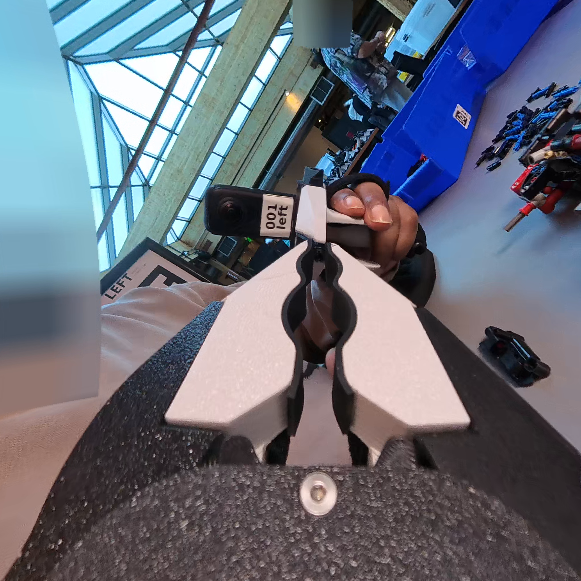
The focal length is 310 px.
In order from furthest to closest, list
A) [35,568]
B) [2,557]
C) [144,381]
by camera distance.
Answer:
[2,557], [144,381], [35,568]

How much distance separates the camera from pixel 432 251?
1.126 feet

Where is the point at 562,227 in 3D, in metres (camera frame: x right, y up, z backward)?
(0.176, 0.041, -0.184)

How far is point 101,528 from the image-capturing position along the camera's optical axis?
2.01 inches

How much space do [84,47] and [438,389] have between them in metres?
7.001

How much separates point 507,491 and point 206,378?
62mm

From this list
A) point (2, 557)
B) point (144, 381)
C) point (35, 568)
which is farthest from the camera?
point (2, 557)

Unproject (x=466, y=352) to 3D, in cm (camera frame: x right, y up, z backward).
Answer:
(4.5, -1.5, -7.6)

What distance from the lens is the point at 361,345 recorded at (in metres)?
0.081

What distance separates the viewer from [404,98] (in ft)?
8.131

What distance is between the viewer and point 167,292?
416mm

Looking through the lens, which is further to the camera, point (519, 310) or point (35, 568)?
point (519, 310)

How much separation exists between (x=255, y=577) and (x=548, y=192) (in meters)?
0.255

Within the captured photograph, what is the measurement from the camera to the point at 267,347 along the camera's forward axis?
0.270ft

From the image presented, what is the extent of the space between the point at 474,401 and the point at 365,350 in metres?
0.026

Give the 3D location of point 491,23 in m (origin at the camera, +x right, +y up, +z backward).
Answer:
(0.322, 0.428, -0.448)

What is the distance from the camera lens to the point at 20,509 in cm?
17.8

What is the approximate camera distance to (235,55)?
15.451 ft

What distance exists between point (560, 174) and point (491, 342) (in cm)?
12.1

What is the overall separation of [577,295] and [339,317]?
0.141m

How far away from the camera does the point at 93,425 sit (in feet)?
0.226

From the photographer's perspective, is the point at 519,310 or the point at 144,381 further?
the point at 519,310
